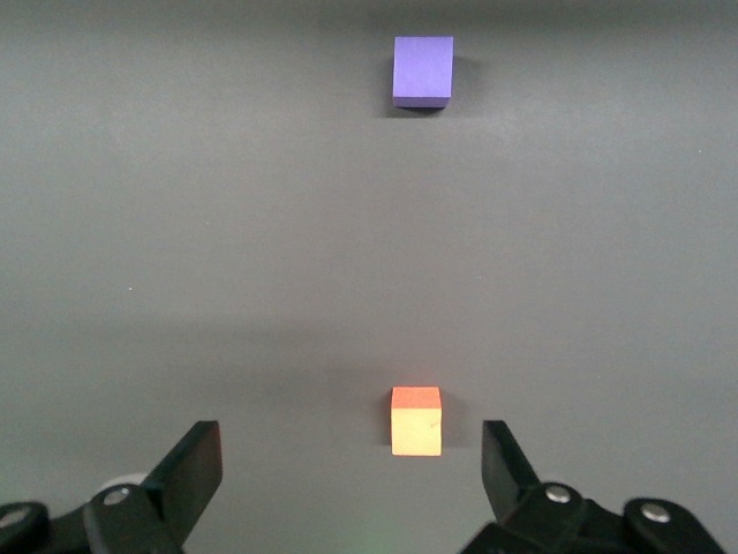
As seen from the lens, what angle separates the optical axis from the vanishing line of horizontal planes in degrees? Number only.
79

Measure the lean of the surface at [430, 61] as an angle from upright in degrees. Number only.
88

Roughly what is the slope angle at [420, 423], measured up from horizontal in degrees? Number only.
3

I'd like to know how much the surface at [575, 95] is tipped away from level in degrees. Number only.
0

